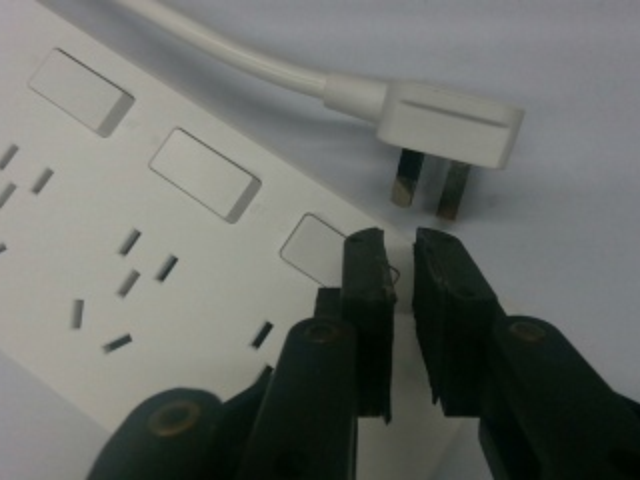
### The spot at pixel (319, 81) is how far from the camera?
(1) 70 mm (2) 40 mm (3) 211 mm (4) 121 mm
4

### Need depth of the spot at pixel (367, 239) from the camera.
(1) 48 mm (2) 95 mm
2

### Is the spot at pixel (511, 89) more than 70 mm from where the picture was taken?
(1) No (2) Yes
2

